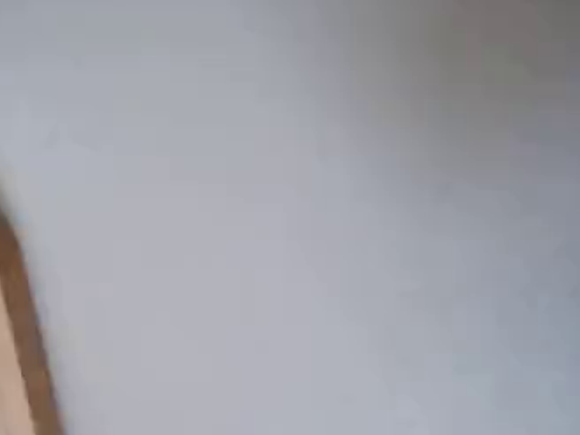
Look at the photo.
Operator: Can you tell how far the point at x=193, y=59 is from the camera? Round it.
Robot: around 12 centimetres
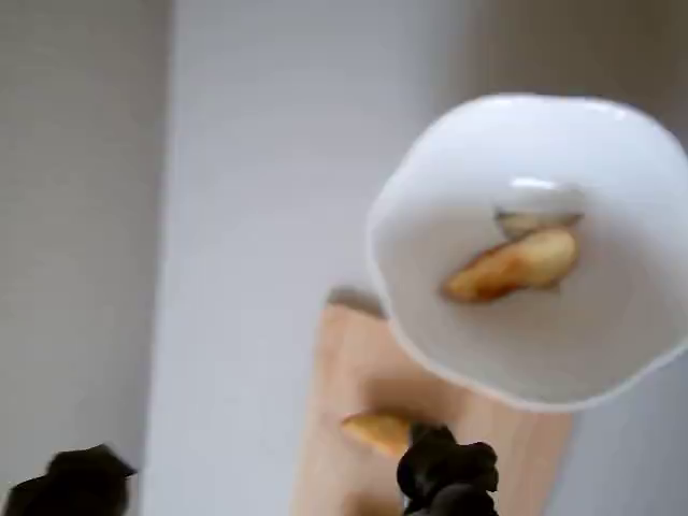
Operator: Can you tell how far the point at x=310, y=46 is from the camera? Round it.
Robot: around 26 centimetres
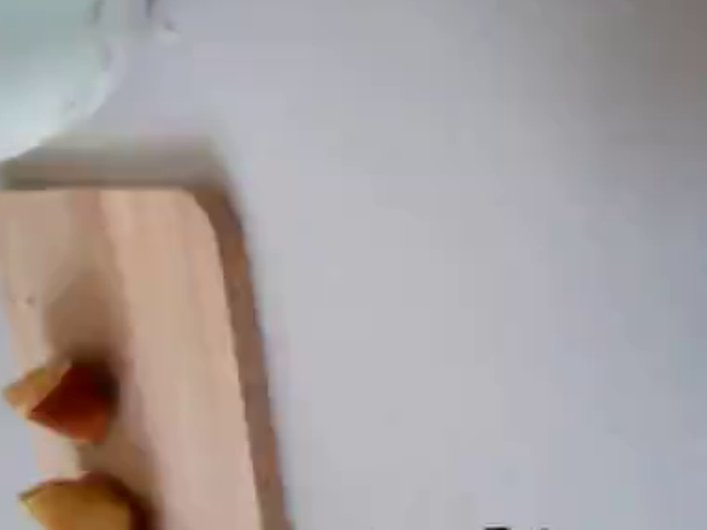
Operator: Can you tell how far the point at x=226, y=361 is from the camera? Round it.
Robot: around 16 centimetres
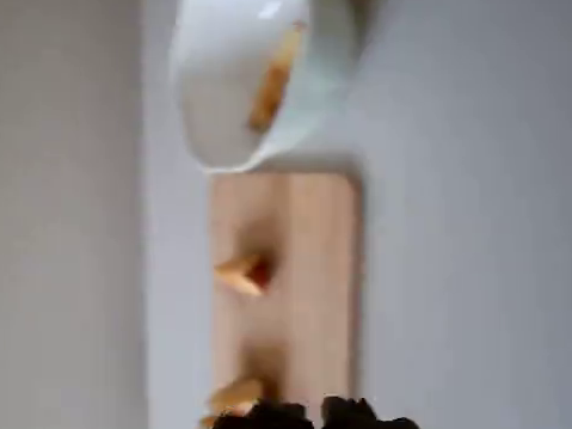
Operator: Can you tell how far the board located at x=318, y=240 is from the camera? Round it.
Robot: around 22 centimetres
